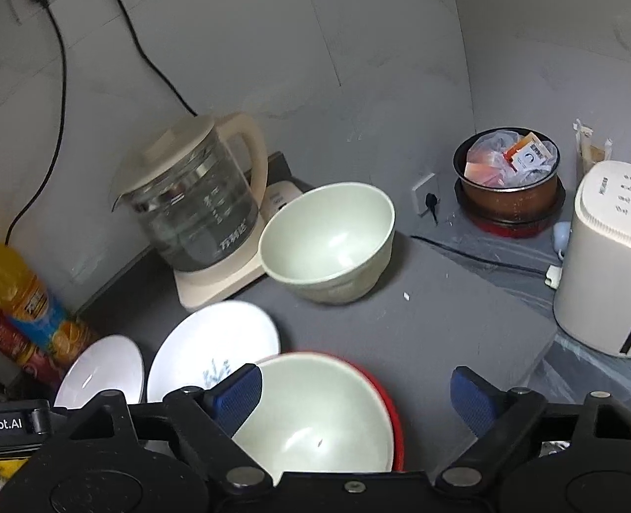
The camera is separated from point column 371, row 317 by 36.7 centimetres.
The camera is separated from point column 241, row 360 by 37.7 centimetres.
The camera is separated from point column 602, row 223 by 33.6 centimetres.
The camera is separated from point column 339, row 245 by 43.3 centimetres.
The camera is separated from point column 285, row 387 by 27.1 centimetres.
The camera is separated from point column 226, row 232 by 42.1 centimetres.
